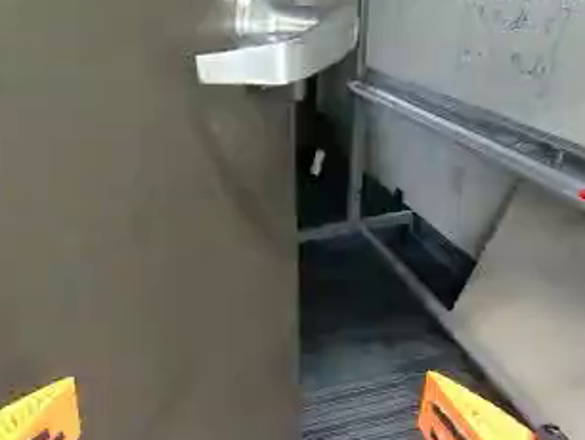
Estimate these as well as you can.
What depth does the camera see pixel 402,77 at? 57.5 inches, roughly.
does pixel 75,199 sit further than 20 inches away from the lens Nope.
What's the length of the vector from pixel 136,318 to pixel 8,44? I'd say 6.0 inches.
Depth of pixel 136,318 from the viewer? About 10.0 inches.
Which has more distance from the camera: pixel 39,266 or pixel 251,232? Farther: pixel 251,232
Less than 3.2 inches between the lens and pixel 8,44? Nope.
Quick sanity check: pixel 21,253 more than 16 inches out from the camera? Nope.
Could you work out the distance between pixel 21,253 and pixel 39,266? Around 0.4 inches.
